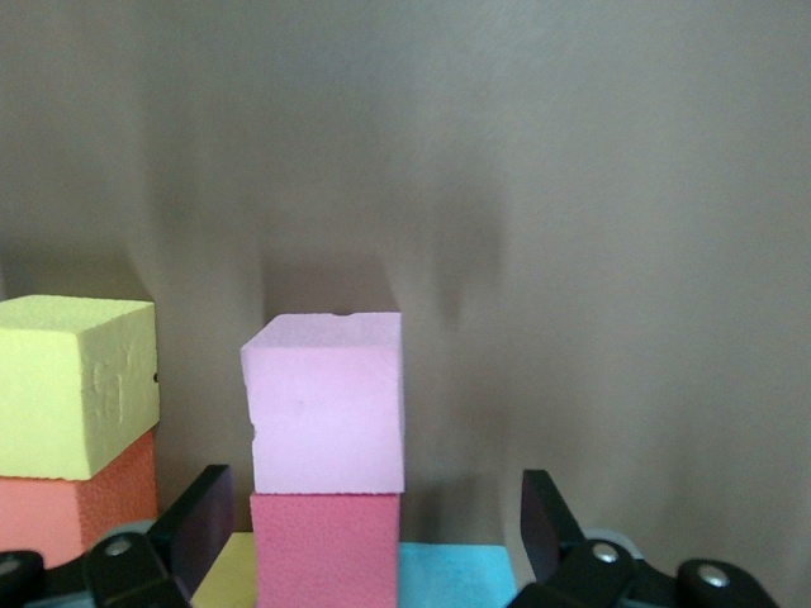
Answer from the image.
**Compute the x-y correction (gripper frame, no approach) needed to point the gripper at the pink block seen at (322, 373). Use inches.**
0.8in left, 1.5in up

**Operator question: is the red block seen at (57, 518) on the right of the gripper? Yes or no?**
No

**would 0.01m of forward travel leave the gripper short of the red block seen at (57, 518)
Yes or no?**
Yes

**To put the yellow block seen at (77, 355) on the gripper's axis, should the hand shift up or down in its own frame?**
Up

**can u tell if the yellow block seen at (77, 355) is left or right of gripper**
Left

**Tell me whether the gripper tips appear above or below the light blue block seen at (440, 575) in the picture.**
Above

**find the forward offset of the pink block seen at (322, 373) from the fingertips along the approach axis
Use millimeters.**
Roughly 16mm

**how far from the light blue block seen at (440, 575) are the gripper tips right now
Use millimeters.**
Roughly 114mm

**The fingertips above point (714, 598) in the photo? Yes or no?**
Yes

